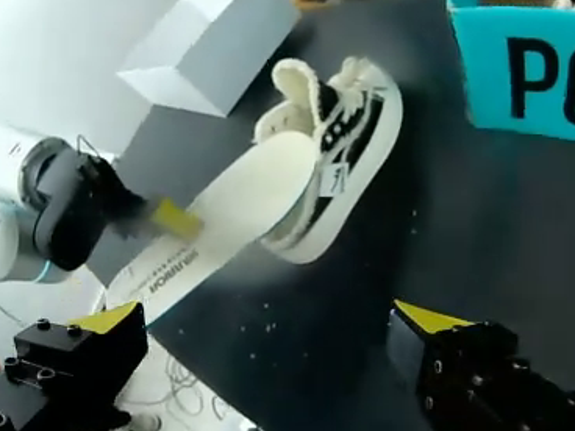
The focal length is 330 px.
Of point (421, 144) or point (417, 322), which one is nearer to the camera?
point (417, 322)

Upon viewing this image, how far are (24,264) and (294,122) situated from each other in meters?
0.37

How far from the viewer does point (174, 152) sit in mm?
621

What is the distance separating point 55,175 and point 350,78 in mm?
332

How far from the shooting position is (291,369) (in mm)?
314

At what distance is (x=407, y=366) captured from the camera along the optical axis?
0.09m

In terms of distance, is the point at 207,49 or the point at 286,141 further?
the point at 207,49

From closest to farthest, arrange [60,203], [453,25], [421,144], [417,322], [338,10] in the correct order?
[417,322], [453,25], [60,203], [421,144], [338,10]

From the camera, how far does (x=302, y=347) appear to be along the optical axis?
0.32 m

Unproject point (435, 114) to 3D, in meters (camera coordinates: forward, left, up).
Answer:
(0.351, -0.176, 0.116)

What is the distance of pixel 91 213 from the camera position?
0.27 metres

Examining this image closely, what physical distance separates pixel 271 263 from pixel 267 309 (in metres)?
0.06

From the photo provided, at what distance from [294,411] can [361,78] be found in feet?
1.21

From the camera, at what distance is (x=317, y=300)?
334 mm

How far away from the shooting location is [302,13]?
2.014ft

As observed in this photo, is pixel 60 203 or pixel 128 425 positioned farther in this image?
pixel 128 425

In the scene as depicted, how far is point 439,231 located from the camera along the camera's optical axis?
0.30m

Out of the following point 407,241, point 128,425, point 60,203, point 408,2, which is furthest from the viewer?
point 128,425

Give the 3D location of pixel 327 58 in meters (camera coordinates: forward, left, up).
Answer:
(0.501, -0.069, 0.258)

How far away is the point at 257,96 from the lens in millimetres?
557

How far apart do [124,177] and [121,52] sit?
3.658 ft

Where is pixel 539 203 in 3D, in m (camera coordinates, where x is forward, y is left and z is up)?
(0.248, -0.241, 0.006)

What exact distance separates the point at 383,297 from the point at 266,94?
398mm
